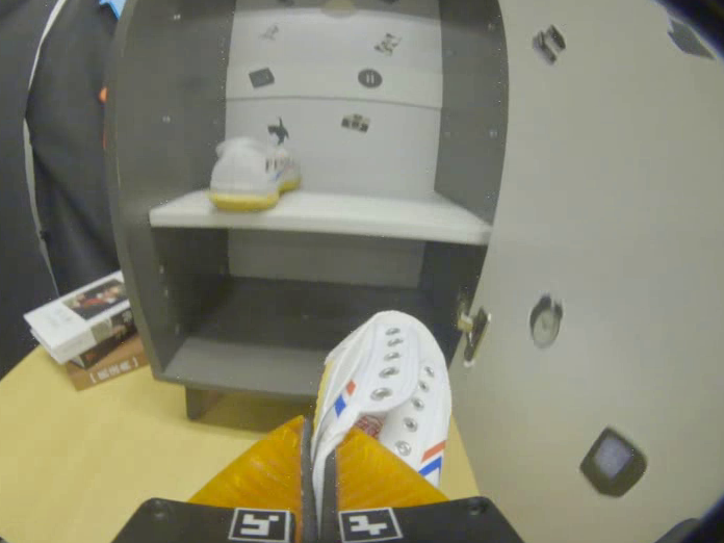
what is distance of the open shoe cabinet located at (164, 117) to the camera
287 mm
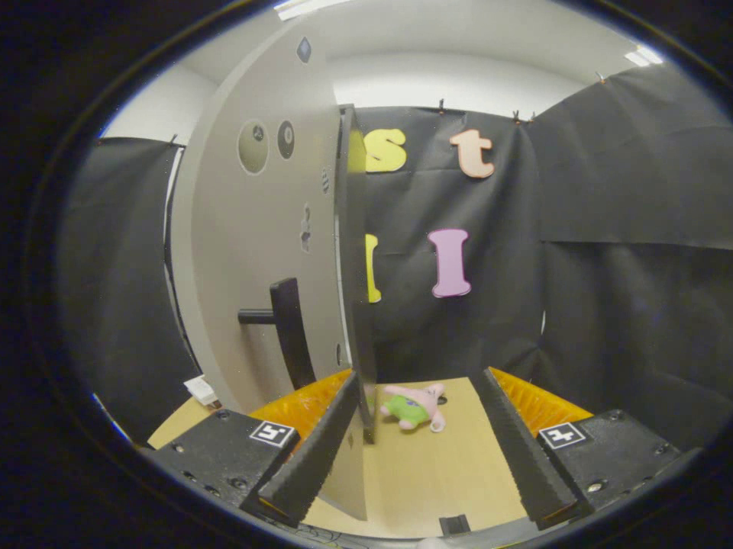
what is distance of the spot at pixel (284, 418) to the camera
96 mm
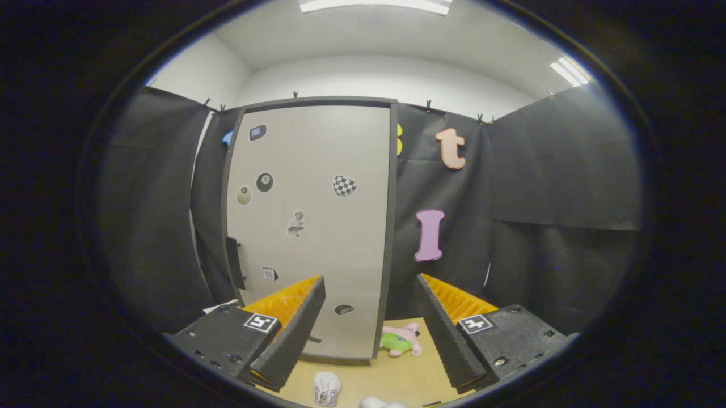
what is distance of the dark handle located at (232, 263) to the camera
327 mm
